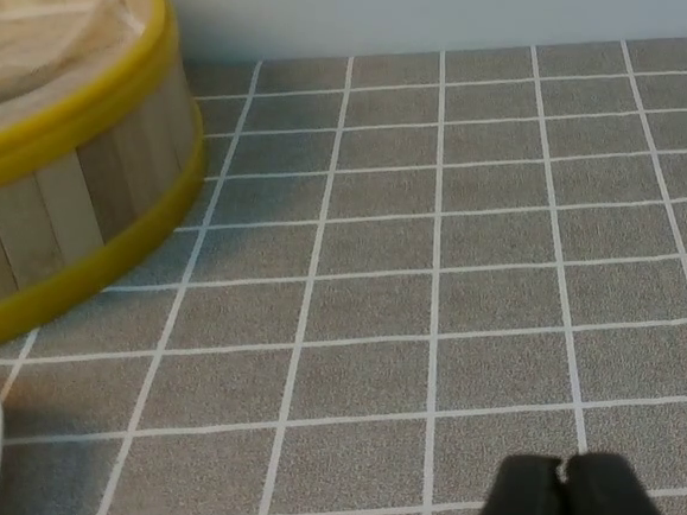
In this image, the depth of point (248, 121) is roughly 0.53 m.
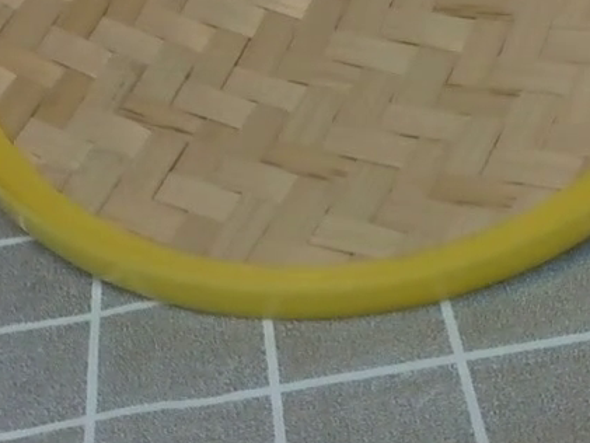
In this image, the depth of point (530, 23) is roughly 0.39 m.
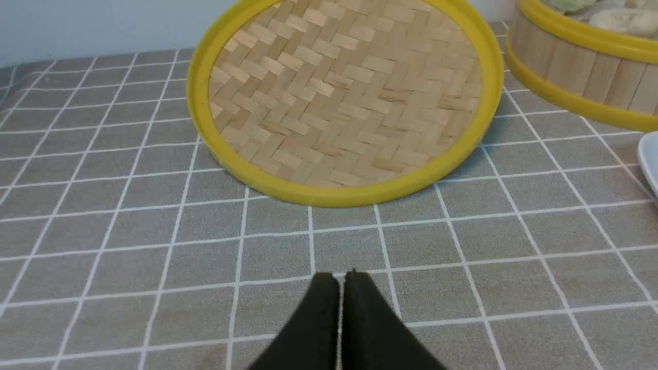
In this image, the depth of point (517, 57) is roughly 0.45 m.
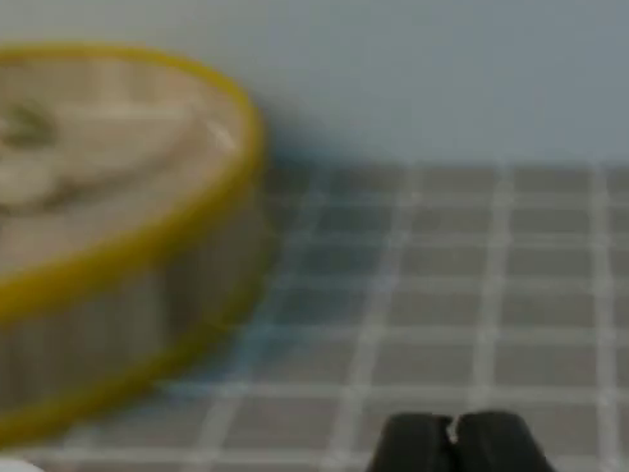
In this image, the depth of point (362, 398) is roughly 0.44 m.
